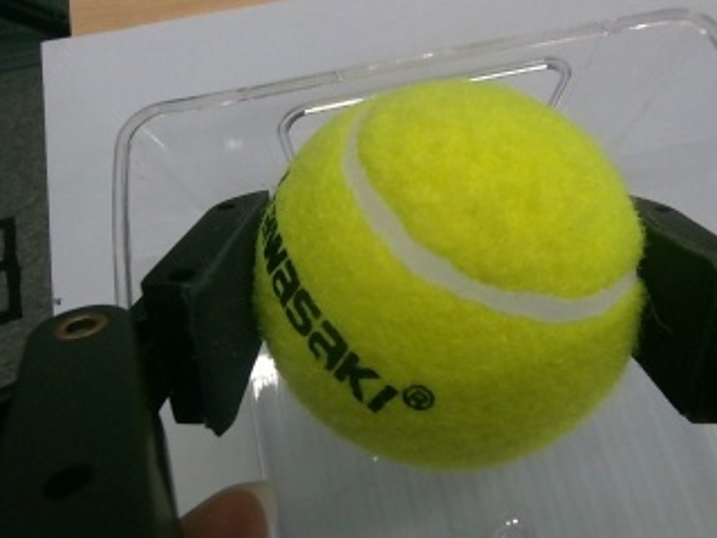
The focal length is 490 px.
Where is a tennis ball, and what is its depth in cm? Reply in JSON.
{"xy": [449, 292], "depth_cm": 6.9}
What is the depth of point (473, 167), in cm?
7.4
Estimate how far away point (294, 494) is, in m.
0.15
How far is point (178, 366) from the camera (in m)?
0.08
